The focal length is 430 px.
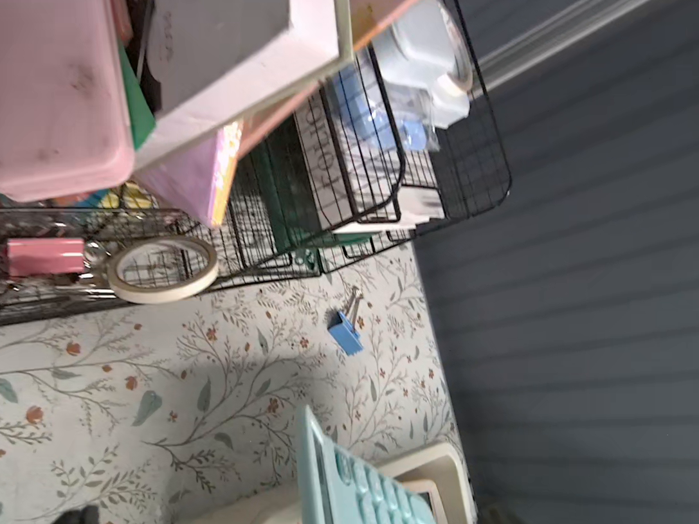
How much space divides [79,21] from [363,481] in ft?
0.99

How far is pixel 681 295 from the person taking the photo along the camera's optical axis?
68.2 centimetres

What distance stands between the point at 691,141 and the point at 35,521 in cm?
85.4

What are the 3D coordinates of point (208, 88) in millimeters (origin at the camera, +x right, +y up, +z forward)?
(-78, 88, 231)

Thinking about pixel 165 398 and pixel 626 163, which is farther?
pixel 626 163

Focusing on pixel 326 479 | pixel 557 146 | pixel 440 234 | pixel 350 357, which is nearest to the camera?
pixel 326 479

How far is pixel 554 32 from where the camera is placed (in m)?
0.75

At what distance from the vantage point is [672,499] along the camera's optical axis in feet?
2.25

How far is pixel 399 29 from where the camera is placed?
29.5 centimetres

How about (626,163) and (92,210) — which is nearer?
(92,210)

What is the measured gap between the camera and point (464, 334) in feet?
2.78

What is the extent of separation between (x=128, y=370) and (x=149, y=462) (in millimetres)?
76

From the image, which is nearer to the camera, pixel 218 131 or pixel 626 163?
pixel 218 131

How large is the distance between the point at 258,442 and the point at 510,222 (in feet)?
1.88

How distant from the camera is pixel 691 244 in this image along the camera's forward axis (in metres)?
0.68

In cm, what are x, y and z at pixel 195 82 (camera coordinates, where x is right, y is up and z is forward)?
(-8.7, 9.4, 23.7)

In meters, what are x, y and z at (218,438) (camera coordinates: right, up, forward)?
(-0.128, -0.161, 0.398)

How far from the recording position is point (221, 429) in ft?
1.32

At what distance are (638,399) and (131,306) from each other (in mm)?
720

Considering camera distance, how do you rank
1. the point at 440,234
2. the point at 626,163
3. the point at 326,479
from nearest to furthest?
1. the point at 326,479
2. the point at 626,163
3. the point at 440,234

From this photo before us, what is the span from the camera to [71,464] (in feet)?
0.95

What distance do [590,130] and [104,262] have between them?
72.1cm

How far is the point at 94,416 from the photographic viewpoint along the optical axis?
1.028 feet
